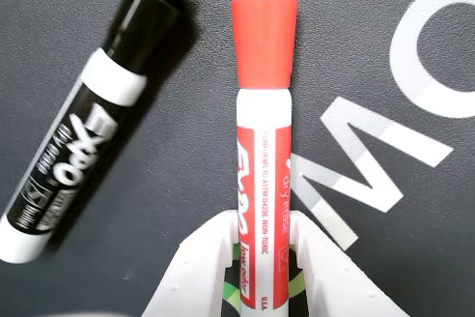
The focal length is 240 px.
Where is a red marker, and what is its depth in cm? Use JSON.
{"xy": [263, 16], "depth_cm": 7.2}
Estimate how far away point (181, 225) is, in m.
0.11
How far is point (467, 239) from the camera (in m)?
0.09
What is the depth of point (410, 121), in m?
0.08
